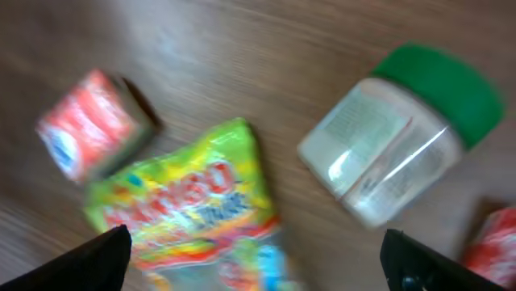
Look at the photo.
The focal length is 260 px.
Query: Set the gripper width for the small Kleenex pack: how wide is it, in inches? Return JSON.
Result: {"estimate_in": 3.0}
Query: I want to know how far the Haribo bag located at (194, 218) is from the red packet located at (492, 243). [inches] Return JSON.
Result: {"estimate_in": 7.9}
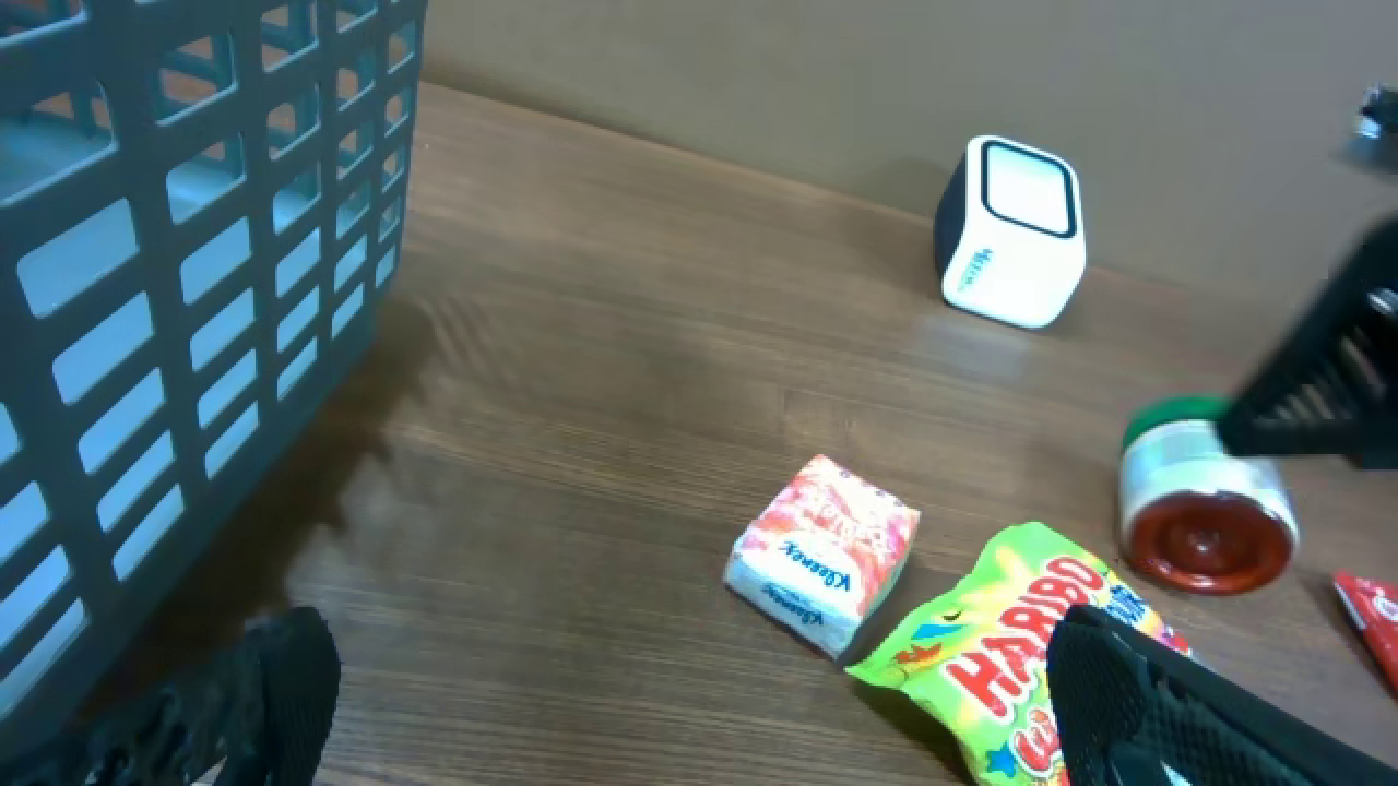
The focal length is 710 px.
Query: I want to know how far the small Kleenex pack located at (824, 553) is from the green lid located at (1174, 415). [inches] Return JSON.
Result: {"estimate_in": 8.2}
